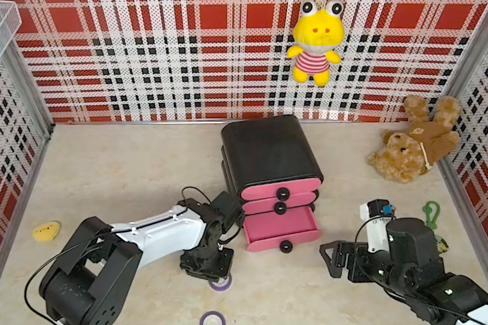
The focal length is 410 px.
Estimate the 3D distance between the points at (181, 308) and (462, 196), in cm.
82.1
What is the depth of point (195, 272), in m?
0.843
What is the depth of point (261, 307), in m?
0.893
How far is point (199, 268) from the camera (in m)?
0.810
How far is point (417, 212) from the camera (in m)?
1.048
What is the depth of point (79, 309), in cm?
49.6
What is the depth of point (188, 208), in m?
0.690
